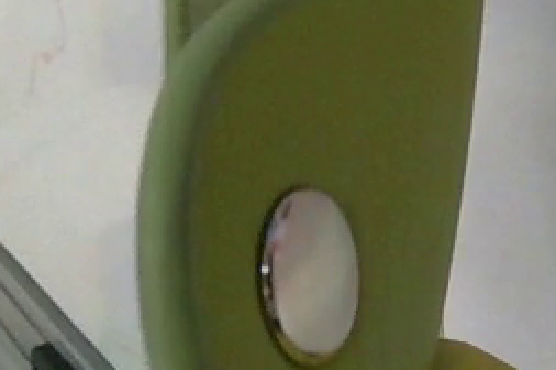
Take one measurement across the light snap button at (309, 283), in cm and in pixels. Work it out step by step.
True size ≈ 1.1 cm
Edge pixels: (309, 188), (309, 362)
Apparent size = 362 - 188 = 174 px
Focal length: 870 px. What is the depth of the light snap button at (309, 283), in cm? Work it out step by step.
Depth = focal length * true size / apparent size = 870 * 1.1 / 174 = 5.5 cm
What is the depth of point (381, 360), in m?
0.063
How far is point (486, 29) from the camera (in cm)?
21.2
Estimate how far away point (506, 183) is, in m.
0.212
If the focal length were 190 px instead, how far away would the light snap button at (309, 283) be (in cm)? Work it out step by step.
Depth = focal length * true size / apparent size = 190 * 1.1 / 174 = 1.2 cm
